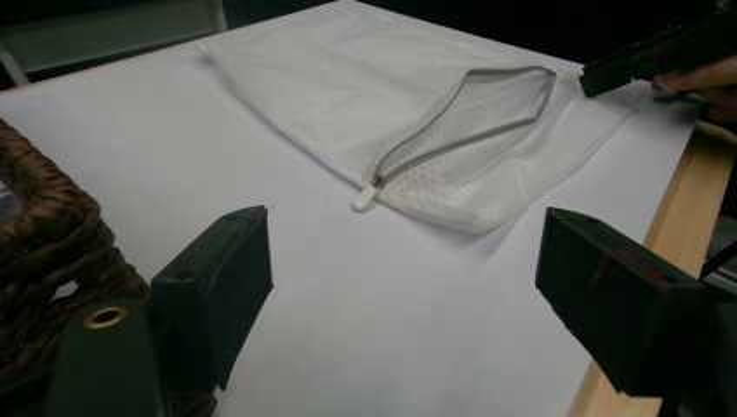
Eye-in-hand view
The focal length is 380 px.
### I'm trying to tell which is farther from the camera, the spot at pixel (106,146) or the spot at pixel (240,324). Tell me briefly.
The spot at pixel (106,146), by depth.

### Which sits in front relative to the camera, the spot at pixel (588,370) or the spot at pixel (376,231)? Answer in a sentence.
The closer one is the spot at pixel (588,370).

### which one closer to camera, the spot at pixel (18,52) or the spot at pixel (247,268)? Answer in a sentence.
The spot at pixel (247,268) is nearer.

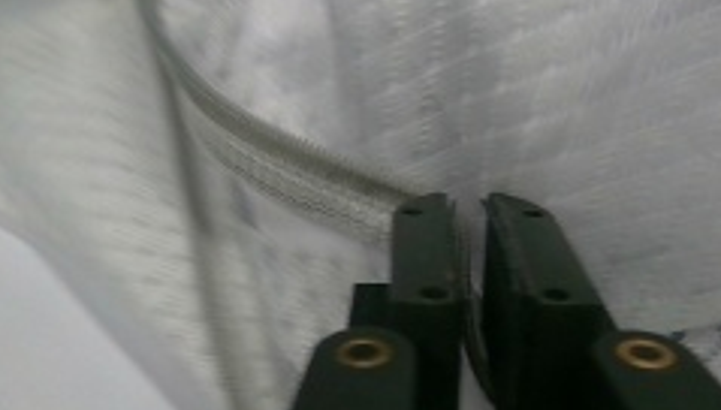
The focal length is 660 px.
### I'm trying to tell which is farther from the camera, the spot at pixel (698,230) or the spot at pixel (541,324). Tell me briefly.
The spot at pixel (698,230), by depth.

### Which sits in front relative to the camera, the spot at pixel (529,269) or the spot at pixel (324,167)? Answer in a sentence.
The closer one is the spot at pixel (529,269).

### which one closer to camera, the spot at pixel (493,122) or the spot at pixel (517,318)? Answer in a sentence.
The spot at pixel (517,318) is nearer.

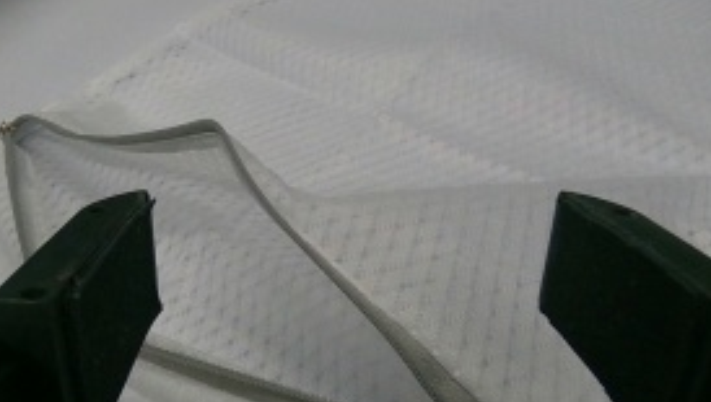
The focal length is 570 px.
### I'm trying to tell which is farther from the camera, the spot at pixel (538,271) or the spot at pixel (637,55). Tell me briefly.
The spot at pixel (637,55), by depth.

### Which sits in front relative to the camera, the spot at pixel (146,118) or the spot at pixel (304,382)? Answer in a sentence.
The closer one is the spot at pixel (304,382).

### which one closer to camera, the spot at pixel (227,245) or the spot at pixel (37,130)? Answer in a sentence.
The spot at pixel (227,245) is nearer.

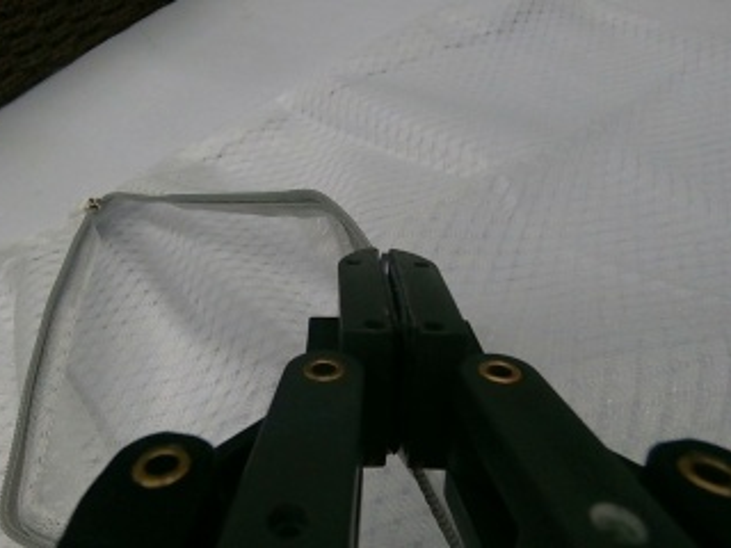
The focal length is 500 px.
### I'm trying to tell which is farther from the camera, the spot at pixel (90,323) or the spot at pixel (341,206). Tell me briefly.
The spot at pixel (341,206), by depth.

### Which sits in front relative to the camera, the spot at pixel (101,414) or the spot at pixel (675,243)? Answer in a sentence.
The closer one is the spot at pixel (101,414).

